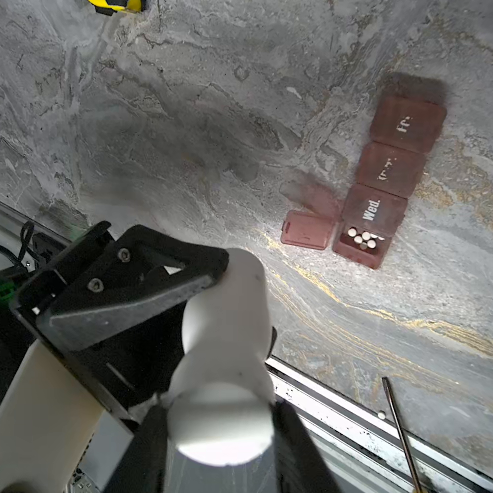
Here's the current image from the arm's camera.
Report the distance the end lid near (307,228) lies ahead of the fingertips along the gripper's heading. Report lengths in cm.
17.0 cm.

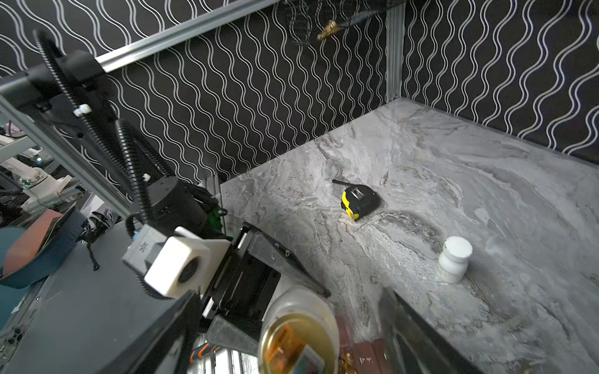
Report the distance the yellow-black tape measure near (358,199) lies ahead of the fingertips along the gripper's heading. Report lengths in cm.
32.2 cm.

